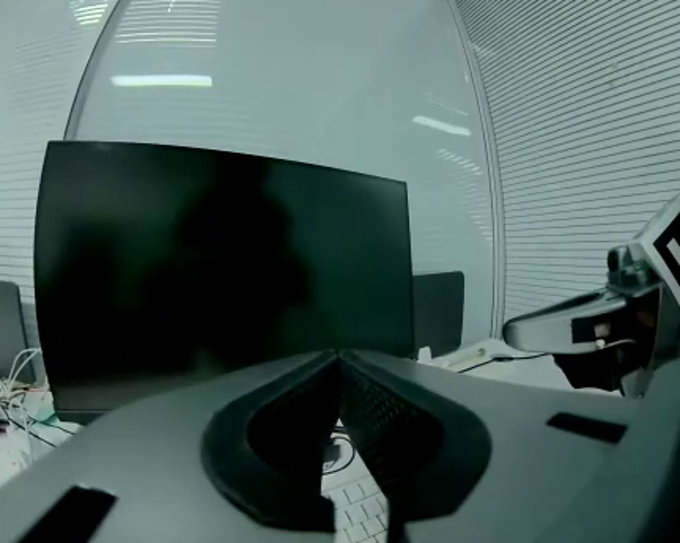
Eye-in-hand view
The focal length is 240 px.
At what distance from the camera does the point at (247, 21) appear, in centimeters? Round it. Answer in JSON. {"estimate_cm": 43}
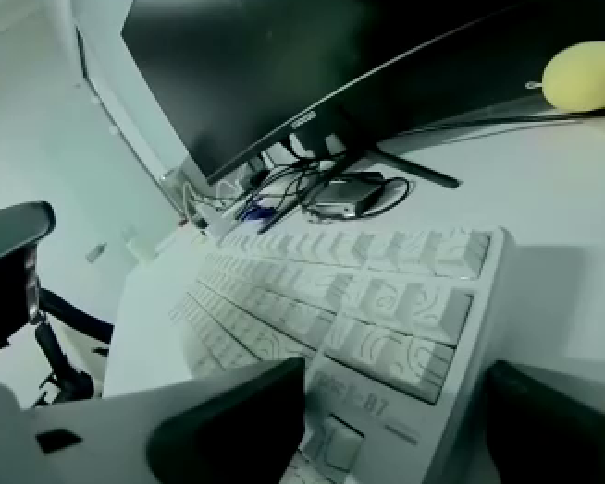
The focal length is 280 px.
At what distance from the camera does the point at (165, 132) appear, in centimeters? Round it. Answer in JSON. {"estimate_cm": 152}
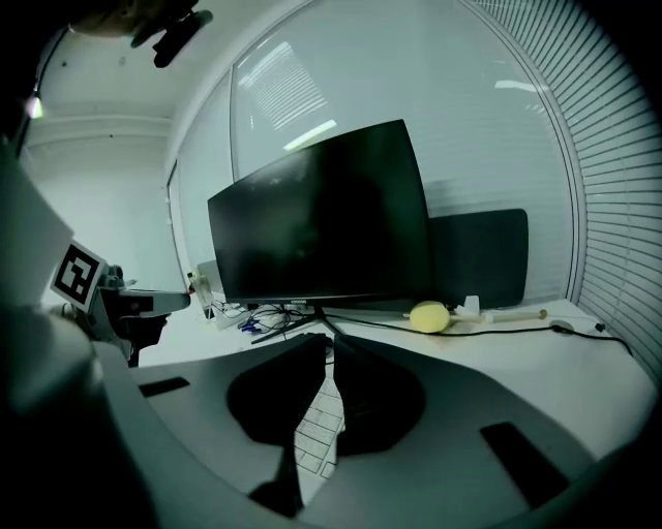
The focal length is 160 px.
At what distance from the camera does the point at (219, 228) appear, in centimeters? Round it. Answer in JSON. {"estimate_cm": 46}
